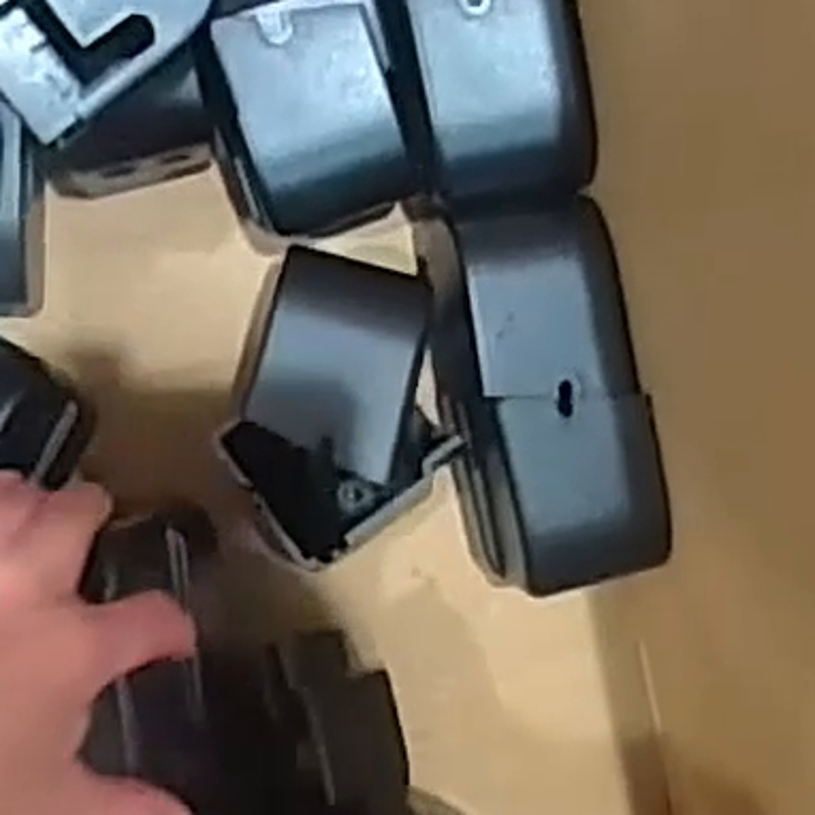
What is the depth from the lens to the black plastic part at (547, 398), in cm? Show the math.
Opposite edges: (507, 211), (582, 590)
Physical size across the view ≈ 13.6 cm
Size in the image = √((582 − 507)² + (590 − 211)²) = 386 px
Focal length ≈ 1420 px
Distance = focal length × physical size / size in the image = 1420 × 13.6 / 386 = 50.0 cm
